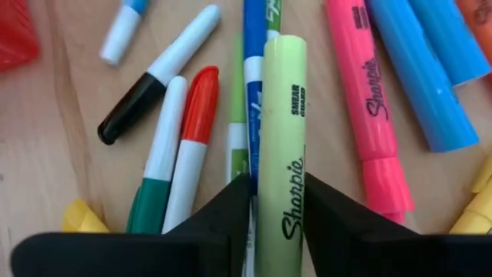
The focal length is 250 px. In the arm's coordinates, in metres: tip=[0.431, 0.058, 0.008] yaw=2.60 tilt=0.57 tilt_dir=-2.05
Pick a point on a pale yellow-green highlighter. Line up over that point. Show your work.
Pale yellow-green highlighter: at (280, 146)
Where the gripper would land: (271, 181)
Gap right in the picture ≈ 0.002 m
Gap up in the picture ≈ 0.010 m
Picture right, in the arm's axes = (cos(yaw), sin(yaw)) = (cos(2.60), sin(2.60)) = (-0.857, 0.516)
Picture up, in the arm's axes = (-sin(yaw), cos(yaw)) = (-0.516, -0.857)
Move = gap right × picture right + gap up × picture up = 0.002 × (-0.857, 0.516) + 0.010 × (-0.516, -0.857) = (-0.007, -0.008) m
Goal = tip + move = (0.431, 0.058) + (-0.007, -0.008) = (0.424, 0.050) m
Length of the move = √((-0.007)² + (-0.008)²) = 0.011 m
Lined up to begin with (within 0.02 m)? 0.011 < 0.02, so yes
